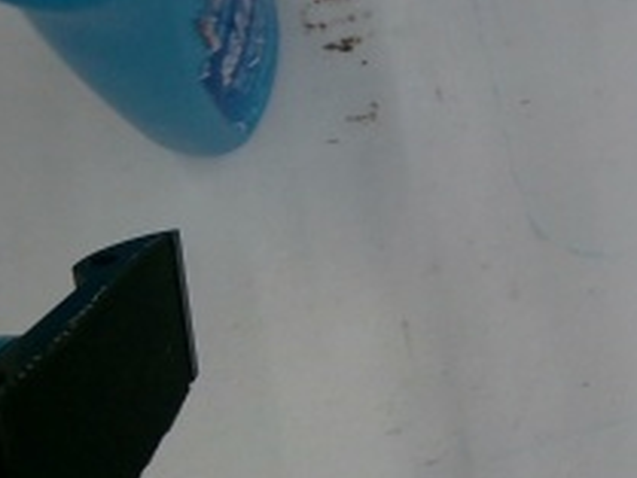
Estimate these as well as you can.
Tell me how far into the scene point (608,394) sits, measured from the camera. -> 27.6 centimeters
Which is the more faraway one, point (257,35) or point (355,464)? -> point (355,464)
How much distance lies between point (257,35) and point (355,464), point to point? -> 17.5 centimeters
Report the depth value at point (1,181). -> 29.2 centimeters
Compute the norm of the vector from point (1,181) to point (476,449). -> 22.6 centimeters
